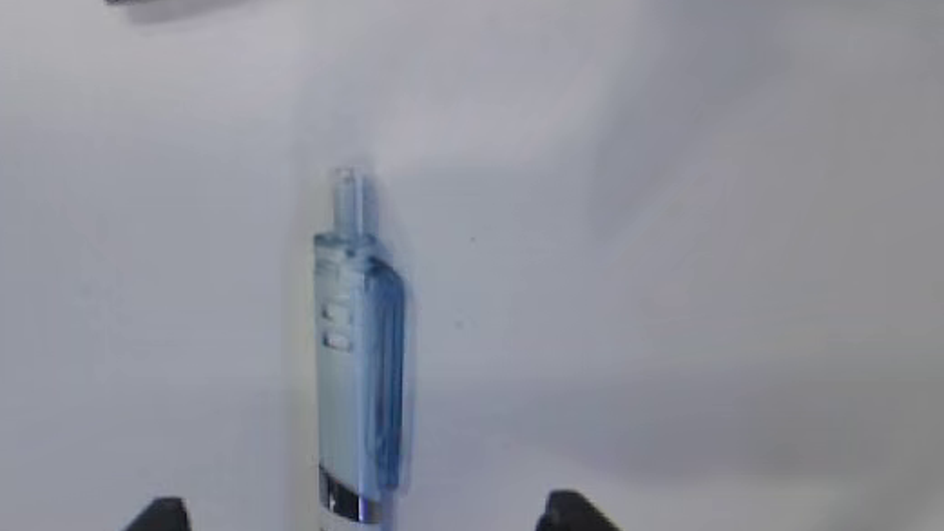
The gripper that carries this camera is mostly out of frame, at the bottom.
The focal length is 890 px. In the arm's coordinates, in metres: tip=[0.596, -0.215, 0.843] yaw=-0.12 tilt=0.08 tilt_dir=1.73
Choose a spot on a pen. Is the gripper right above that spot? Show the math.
Pen: pixel (357, 285)
Going straight down, the gripper lands at: (360, 406)
Gap right in the picture ≈ -0.001 m
Gap up in the picture ≈ 0.021 m
Picture right, in the arm's axes = (cos(yaw), sin(yaw)) = (cos(-0.12), sin(-0.12)) = (0.993, -0.120)
Picture up, in the arm's axes = (-sin(yaw), cos(yaw)) = (0.120, 0.993)
Move = gap right * picture right + gap up * picture up = -0.001 * (0.993, -0.120) + 0.021 * (0.120, 0.993) = (0.002, 0.021) m
Target = tip + move = (0.596, -0.215) + (0.002, 0.021) = (0.598, -0.194) m
Distance to move = sqrt(0.002^2 + 0.021^2) = 0.021 m
Lined up (within 0.02 m)? 0.021 >= 0.02, so no
